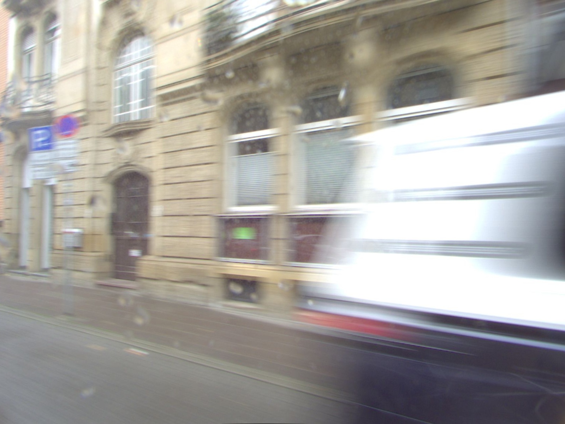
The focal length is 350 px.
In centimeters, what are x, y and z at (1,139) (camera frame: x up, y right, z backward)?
(219, -889, -1046)

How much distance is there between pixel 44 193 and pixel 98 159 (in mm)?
2761

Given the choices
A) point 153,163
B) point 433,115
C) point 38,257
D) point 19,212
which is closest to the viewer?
point 433,115

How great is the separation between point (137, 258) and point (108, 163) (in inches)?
91.6

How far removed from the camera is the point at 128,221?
7.98 m

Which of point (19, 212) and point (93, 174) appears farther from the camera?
point (19, 212)

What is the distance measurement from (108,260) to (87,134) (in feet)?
9.91

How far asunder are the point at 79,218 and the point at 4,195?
4.29 metres

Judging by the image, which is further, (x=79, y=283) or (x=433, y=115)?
(x=79, y=283)

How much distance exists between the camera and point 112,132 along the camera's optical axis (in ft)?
26.1

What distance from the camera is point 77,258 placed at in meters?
8.09

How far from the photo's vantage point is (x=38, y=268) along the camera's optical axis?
9.37 meters

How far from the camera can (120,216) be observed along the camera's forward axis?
327 inches

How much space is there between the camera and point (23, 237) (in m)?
10.2

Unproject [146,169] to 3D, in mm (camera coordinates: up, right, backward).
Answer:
(918, -3053, -7578)

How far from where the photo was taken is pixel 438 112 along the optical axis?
3.48 ft

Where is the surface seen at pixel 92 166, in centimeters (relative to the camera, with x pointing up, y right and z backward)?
(106, -463, -819)

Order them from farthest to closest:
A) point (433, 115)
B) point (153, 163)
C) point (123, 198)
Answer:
point (123, 198), point (153, 163), point (433, 115)

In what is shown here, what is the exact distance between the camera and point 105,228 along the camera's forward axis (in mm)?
8130

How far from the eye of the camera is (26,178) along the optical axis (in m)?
10.1

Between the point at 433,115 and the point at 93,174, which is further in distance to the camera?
the point at 93,174

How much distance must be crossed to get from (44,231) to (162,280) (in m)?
5.29

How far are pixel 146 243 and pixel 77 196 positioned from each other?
2.43 m
